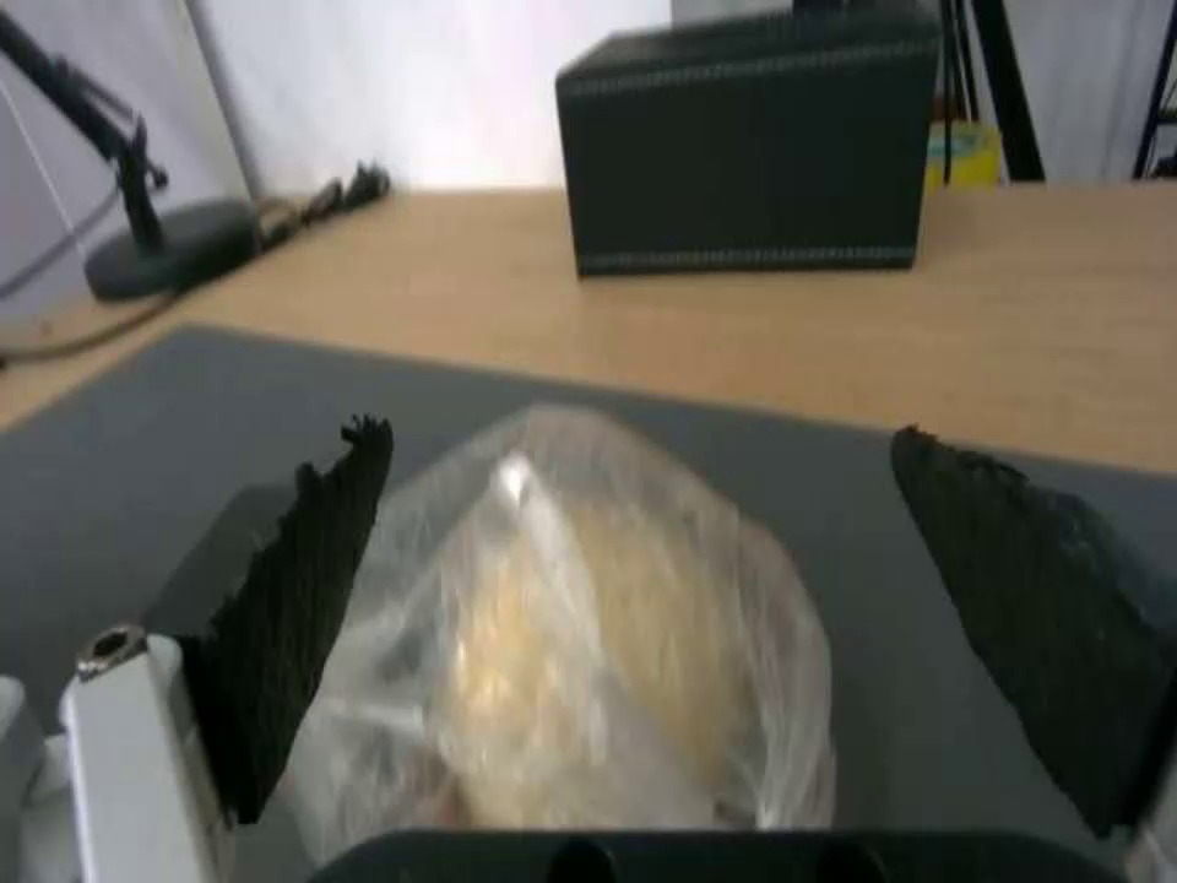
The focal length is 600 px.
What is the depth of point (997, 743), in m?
0.165
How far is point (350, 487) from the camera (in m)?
0.107
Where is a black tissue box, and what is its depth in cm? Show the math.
Position in the image: (758, 142)
Edge pixels: (563, 142), (927, 134)
Size in pixels = √((927 - 563)² + (142 - 134)²) = 364 px
Physical size ≈ 19.5 cm
Depth = focal length × physical size / size in pixels = 600 × 19.5 / 364 = 32.1 cm
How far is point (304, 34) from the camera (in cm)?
59.1
